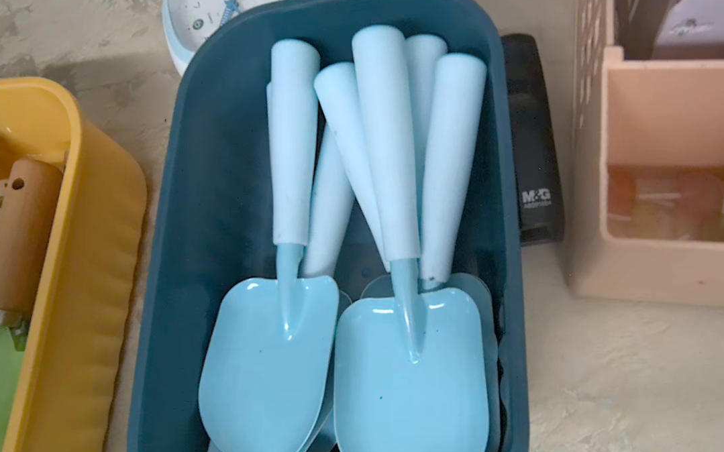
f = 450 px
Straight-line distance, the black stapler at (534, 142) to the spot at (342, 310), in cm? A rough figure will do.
Best guess: 13 cm.
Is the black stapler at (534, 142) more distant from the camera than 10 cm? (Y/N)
Y
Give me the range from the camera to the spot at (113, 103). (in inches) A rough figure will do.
Close to 14 in.
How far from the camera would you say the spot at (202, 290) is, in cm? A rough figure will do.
25 cm or so.
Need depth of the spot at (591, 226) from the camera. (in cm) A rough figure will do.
Close to 16 cm.
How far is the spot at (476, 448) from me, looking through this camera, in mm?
It's about 182 mm away.
